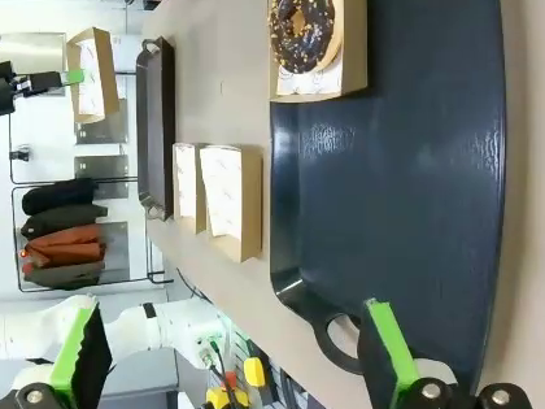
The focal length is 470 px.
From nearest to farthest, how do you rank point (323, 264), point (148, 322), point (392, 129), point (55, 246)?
point (392, 129) → point (323, 264) → point (148, 322) → point (55, 246)

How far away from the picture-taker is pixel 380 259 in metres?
0.386

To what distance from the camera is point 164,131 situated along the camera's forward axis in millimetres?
906

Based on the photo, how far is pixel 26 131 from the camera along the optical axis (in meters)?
3.899

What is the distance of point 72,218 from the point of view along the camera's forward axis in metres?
3.938

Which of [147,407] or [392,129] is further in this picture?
[147,407]

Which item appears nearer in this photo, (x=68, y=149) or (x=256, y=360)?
(x=256, y=360)

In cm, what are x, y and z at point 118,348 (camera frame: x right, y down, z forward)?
(-35.5, 34.3, 103.2)

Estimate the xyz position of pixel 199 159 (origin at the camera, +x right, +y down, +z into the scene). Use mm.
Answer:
(-115, -71, 732)

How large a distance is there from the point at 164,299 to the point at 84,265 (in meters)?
0.959

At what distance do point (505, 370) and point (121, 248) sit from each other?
4.456 m

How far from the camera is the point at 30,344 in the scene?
0.983 meters

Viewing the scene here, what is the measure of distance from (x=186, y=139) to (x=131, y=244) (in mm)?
3840

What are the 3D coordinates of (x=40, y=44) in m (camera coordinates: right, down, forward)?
(-2.158, -1.503, 3.870)

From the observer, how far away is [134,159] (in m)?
4.397

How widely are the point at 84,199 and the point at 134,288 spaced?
1047 mm

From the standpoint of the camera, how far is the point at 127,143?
4.360 m

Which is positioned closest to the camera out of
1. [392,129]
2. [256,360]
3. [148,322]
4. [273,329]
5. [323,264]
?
[392,129]

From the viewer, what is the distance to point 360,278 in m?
0.413

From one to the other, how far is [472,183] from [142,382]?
195.41 inches

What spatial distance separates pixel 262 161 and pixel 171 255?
19.88 inches

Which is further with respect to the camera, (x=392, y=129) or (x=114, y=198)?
(x=114, y=198)

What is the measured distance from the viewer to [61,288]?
13.529 feet
